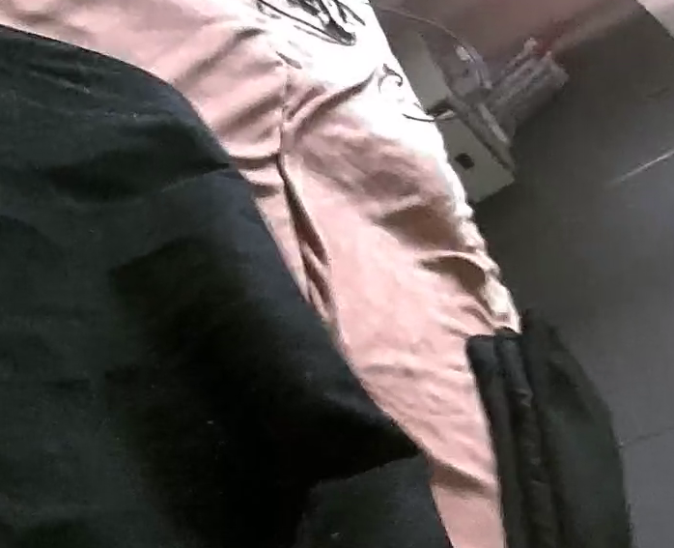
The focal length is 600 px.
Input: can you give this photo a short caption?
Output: dark fabric lies over a wrinkled pinkish-tan sheet, with a grey floor off to the side.
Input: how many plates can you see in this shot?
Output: none
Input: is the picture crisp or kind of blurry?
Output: kind of soft and blurry
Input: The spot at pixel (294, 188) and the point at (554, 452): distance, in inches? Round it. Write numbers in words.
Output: Twelve inches.
